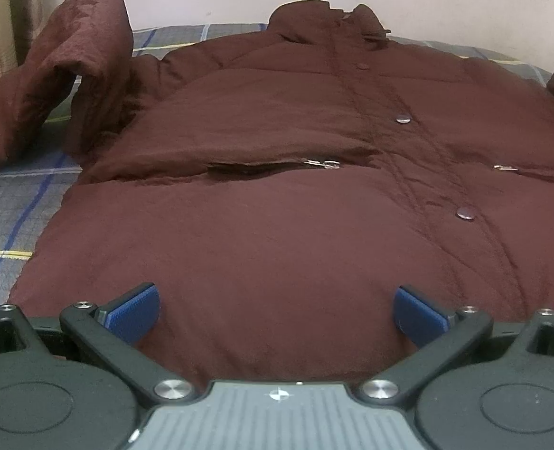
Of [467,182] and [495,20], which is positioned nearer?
[467,182]

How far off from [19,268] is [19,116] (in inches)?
6.04

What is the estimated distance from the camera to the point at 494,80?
402 millimetres

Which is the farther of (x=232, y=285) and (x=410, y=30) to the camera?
(x=410, y=30)

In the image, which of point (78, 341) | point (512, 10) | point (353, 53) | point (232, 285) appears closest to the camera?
point (78, 341)

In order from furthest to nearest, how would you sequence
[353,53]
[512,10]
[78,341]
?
1. [512,10]
2. [353,53]
3. [78,341]

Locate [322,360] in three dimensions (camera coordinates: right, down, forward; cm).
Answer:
(2.2, 6.6, 16.3)

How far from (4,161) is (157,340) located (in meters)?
0.300

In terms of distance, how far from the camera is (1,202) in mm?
281

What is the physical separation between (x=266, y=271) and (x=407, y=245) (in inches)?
3.44

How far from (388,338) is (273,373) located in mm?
61

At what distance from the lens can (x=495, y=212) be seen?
23.2 centimetres

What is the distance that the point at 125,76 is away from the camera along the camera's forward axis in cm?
29.4

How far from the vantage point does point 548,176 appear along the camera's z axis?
0.263 m

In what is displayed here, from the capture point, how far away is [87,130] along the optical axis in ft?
0.937

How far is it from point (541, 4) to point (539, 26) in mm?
54

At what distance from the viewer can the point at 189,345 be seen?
168mm

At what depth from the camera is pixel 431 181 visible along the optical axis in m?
0.252

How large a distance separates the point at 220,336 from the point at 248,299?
2.5 centimetres

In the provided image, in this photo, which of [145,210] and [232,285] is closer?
[232,285]

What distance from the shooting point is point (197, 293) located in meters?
0.185

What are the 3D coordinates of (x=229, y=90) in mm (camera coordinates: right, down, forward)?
(-49, -137, 342)

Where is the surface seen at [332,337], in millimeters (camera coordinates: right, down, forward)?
(27, 56, 170)
